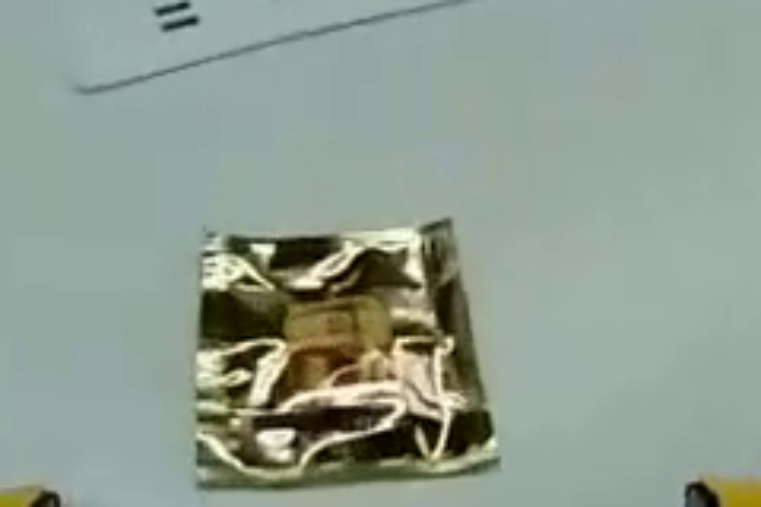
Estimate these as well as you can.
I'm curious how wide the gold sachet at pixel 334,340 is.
~6.2 cm
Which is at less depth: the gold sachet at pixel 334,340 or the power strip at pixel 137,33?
The gold sachet
